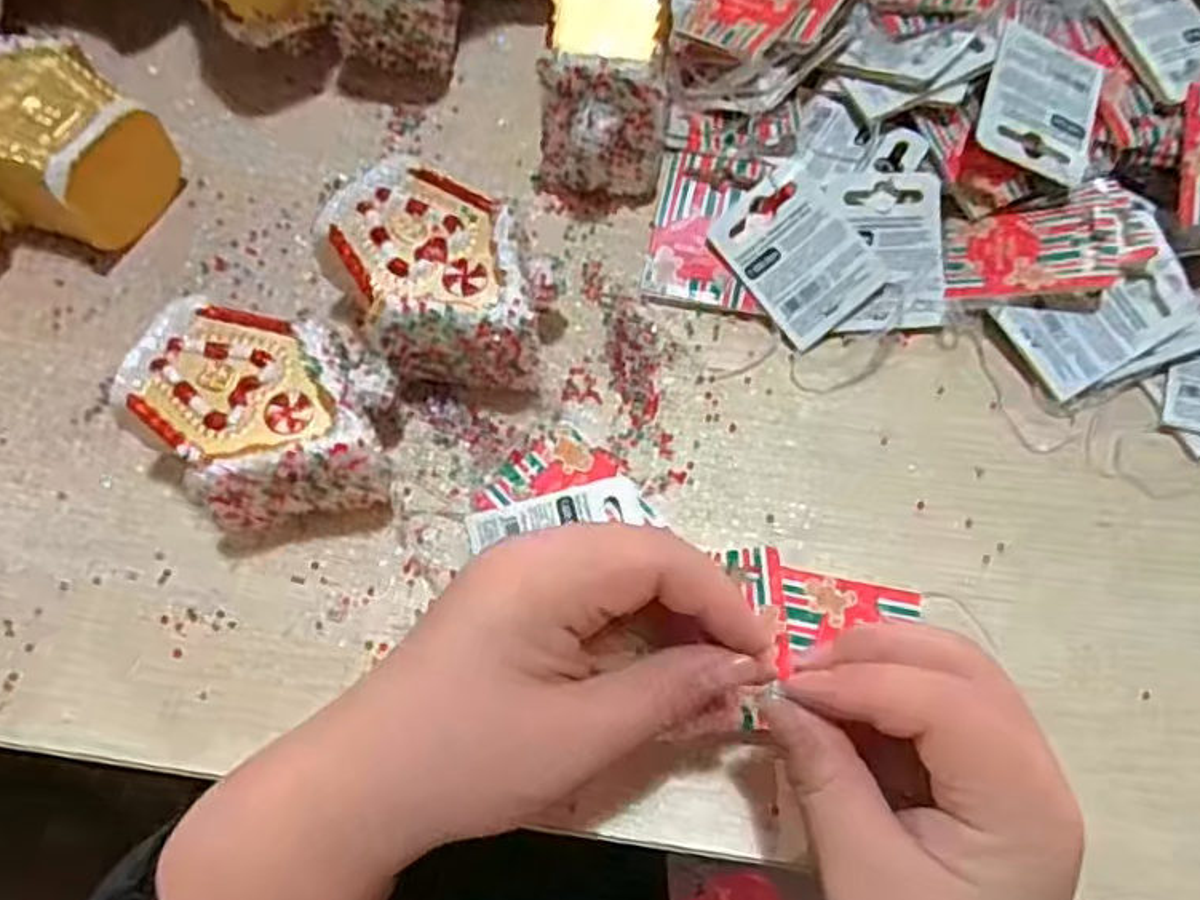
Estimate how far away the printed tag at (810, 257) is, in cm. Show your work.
Opposite edges: (748, 191), (849, 317)
Real span: about 6.2 cm
Span in pixels = sqrt((849 - 748)^2 + (317 - 191)^2) = 161 px
Focal length: about 890 px
Distance = focal length * real span / span in pixels = 890 * 6.2 / 161 = 34.3 cm
